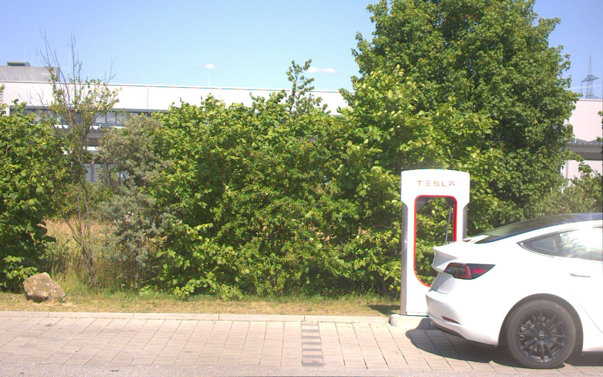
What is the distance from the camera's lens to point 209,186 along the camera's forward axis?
49.9ft

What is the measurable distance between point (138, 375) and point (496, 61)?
9.43 metres

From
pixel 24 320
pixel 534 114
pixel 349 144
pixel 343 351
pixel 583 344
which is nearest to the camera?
pixel 583 344

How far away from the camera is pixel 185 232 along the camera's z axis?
14.4 meters

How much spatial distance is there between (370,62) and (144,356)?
339 inches

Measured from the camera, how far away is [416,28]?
58.2 ft

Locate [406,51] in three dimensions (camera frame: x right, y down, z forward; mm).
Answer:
(1756, -2173, 17715)

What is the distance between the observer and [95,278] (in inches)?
627

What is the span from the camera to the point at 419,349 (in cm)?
1113

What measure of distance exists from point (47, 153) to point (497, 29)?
7.20 meters

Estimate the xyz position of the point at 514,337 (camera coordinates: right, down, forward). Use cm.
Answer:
(202, 143, 1012)

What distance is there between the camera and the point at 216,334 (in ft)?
38.7

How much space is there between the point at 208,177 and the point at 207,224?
2.78 ft

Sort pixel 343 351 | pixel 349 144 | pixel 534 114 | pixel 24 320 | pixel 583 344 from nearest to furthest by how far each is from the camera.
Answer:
1. pixel 583 344
2. pixel 343 351
3. pixel 24 320
4. pixel 349 144
5. pixel 534 114

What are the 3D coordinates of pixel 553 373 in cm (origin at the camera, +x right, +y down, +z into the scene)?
(235, 174, 997)

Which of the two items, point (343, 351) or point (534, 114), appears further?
point (534, 114)

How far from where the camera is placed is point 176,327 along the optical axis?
479 inches

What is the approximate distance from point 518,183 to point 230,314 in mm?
6067

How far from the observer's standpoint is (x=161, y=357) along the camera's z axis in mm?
10380

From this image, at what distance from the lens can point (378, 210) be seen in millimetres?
14921

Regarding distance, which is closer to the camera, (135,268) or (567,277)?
(567,277)

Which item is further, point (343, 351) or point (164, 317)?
point (164, 317)

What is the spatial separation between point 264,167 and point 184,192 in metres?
1.17
